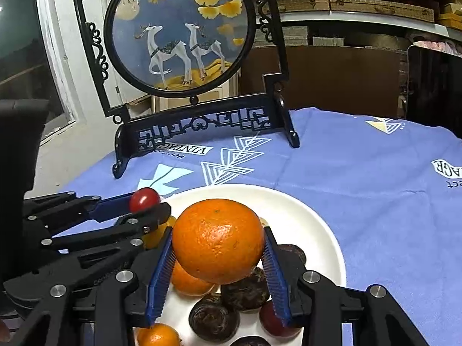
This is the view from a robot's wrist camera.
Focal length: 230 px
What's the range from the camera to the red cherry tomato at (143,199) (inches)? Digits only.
7.2
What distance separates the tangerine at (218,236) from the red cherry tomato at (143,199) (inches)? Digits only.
4.3
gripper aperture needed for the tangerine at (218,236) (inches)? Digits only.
1.7
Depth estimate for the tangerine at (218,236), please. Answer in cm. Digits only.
9.5
